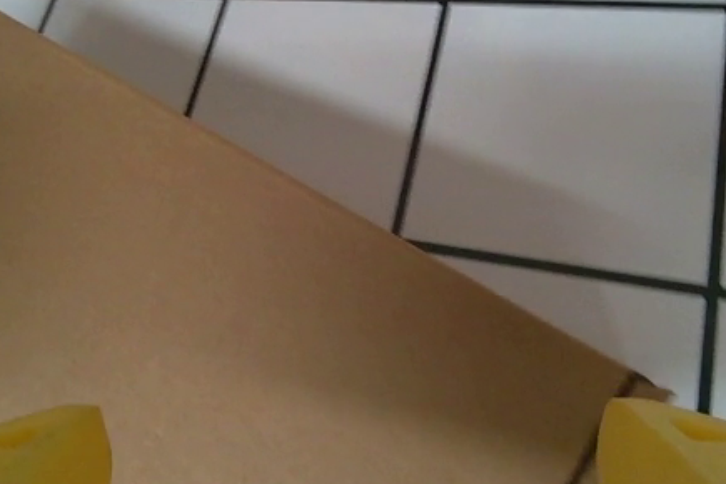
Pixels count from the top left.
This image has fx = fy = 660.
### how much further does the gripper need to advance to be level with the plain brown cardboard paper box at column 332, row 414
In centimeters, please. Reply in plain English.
About 6.4 cm along the axis.

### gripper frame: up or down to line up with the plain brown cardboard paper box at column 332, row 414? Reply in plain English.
The gripper should go down.

